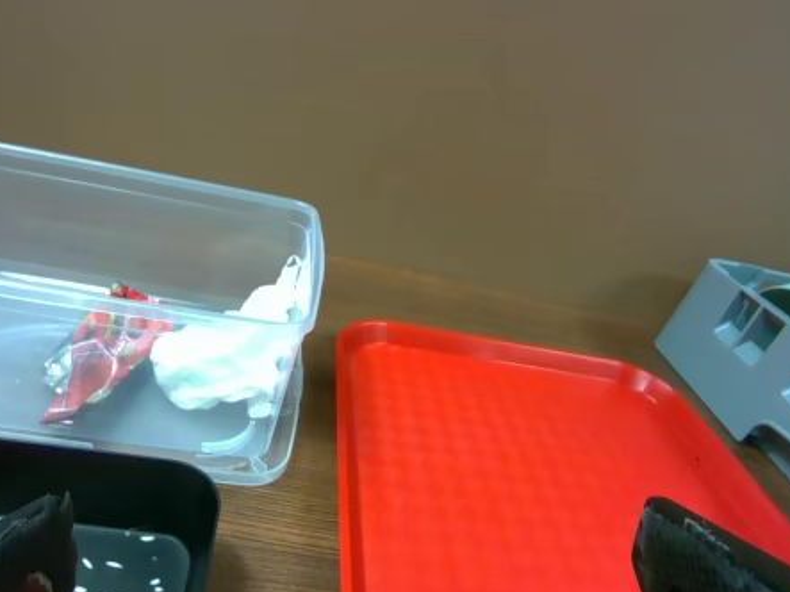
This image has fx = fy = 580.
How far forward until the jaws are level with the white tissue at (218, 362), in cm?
23 centimetres
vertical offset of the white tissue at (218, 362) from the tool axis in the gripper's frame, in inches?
Down: 4 inches
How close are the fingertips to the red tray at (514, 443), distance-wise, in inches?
13 inches
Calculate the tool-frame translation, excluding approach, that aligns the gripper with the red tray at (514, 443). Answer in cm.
Right: 11 centimetres and down: 18 centimetres
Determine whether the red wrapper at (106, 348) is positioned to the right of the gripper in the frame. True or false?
False
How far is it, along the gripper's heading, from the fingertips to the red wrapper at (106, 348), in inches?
10 inches
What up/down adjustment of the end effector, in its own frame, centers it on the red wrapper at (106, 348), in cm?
Down: 10 centimetres
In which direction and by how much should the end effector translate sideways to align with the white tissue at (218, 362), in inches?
Left: 3 inches
